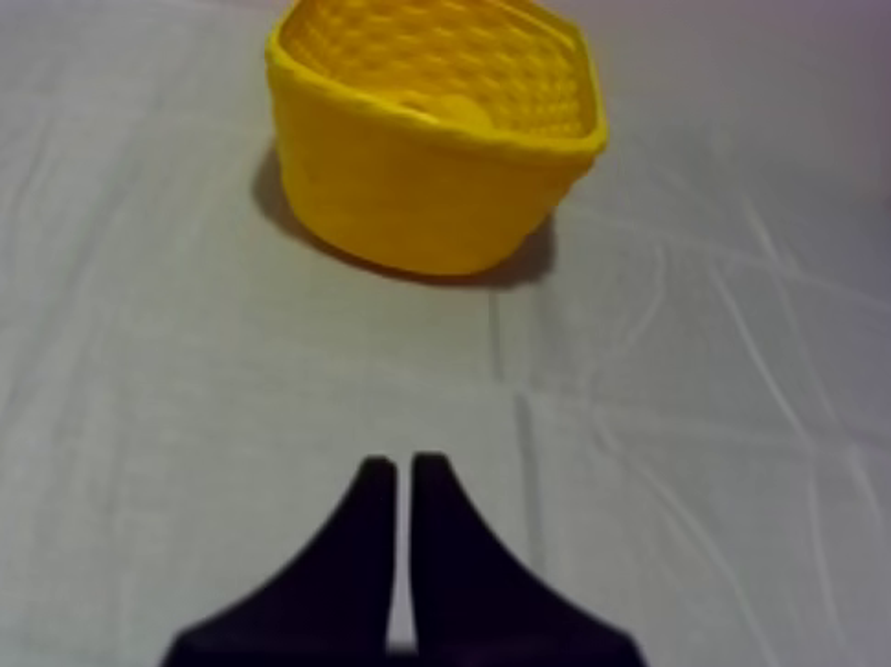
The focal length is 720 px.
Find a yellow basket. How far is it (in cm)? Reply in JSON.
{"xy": [443, 133], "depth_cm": 30.3}
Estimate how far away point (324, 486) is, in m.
0.294
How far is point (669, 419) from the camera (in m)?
0.378
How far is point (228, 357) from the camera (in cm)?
32.3
